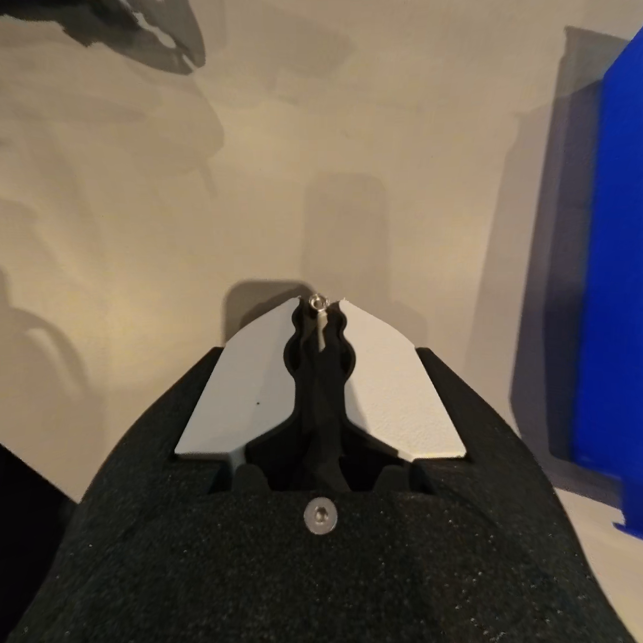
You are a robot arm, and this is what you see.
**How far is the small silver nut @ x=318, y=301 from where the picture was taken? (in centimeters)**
I'd estimate 14.5 cm.

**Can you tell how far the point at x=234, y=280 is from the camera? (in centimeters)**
Maybe 15.2 cm.

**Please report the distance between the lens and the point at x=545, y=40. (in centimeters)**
Depth: 21.2 cm.

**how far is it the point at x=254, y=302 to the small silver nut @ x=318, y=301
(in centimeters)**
roughly 3.5 cm

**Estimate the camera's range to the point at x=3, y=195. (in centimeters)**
Maybe 15.9 cm.

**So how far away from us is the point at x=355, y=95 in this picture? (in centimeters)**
19.1 cm, roughly.

